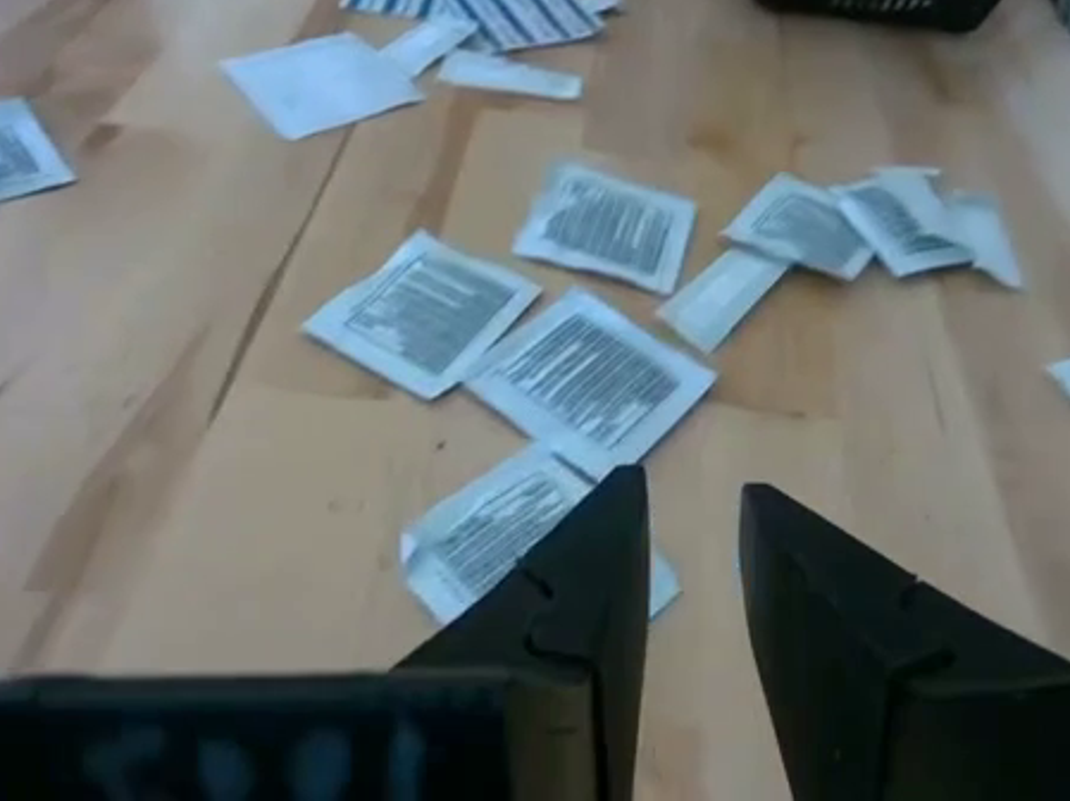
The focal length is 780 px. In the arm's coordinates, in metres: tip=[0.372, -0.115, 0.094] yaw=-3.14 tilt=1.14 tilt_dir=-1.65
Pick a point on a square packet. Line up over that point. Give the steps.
Square packet: pixel (489, 528)
Where the gripper would land: (604, 727)
Offset right in the picture ≈ -0.031 m
Offset up in the picture ≈ 0.045 m
Picture right, in the arm's axes = (cos(yaw), sin(yaw)) = (cos(-3.14), sin(-3.14)) = (-1.000, -0.002)
Picture up, in the arm's axes = (-sin(yaw), cos(yaw)) = (0.002, -1.000)
Move = offset right · picture right + offset up · picture up = -0.031 · (-1.000, -0.002) + 0.045 · (0.002, -1.000) = (0.031, -0.045) m
Target = tip + move = (0.372, -0.115) + (0.031, -0.045) = (0.403, -0.160) m
Length of the move = √(0.031² + (-0.045)²) = 0.055 m
Already lined up (within 0.02 m)? 0.055 ≥ 0.02, so no
